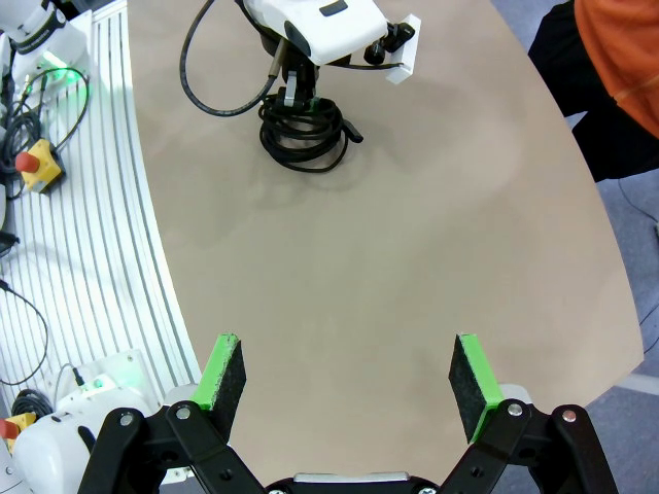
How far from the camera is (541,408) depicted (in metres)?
0.410

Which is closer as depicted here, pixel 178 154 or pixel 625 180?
pixel 178 154

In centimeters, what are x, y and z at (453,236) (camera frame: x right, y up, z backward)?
(15.0, 2.3, -44.0)

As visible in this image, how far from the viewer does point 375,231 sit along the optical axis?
1.445 feet

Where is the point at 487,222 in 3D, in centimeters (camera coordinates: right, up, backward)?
(19.7, 4.0, -44.2)

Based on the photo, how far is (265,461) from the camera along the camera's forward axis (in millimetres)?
401

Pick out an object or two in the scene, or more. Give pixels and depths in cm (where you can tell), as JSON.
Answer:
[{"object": "cable", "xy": [304, 133]}, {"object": "red-button box", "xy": [34, 166], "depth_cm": 53.4}]

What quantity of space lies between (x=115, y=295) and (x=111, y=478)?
0.595m

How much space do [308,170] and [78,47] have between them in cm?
68.2

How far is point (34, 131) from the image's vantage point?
58.7 cm

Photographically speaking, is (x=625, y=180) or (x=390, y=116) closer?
(x=390, y=116)

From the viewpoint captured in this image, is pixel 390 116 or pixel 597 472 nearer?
pixel 597 472

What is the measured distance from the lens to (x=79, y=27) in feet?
2.129

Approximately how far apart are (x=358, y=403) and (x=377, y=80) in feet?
1.353

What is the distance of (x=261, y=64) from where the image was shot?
0.473 m

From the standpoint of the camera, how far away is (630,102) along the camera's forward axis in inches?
17.91

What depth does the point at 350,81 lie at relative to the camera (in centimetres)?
46.9

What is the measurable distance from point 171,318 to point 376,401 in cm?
35.4
